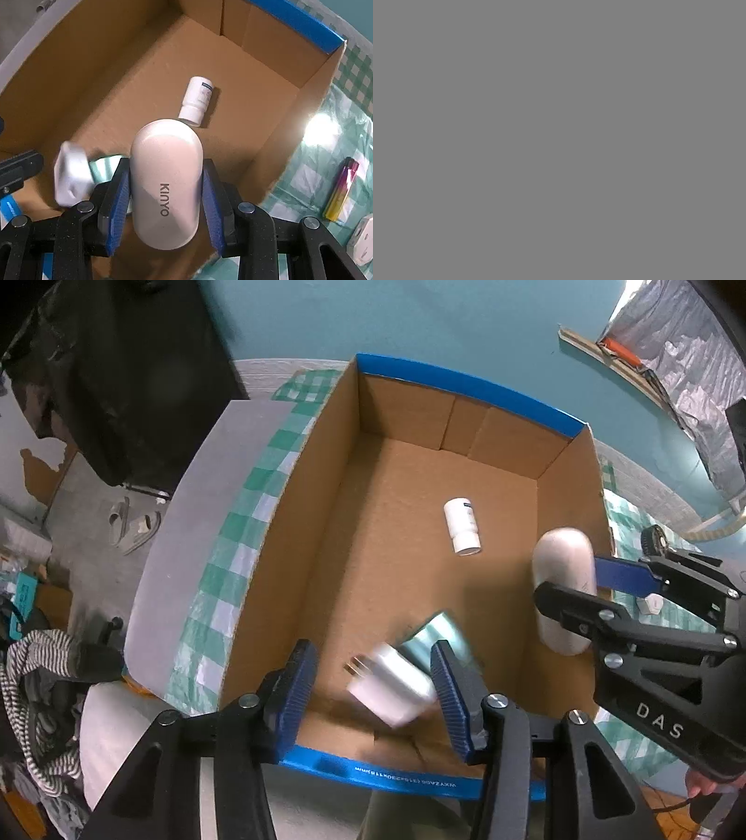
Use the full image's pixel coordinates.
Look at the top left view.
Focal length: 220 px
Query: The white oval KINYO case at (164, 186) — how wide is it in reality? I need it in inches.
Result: 1.3
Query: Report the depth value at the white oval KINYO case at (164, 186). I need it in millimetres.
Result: 101
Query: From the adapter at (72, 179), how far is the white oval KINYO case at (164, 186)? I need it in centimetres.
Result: 12.4
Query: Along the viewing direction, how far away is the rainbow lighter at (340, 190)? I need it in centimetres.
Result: 18.7
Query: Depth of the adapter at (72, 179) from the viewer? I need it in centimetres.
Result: 18.6
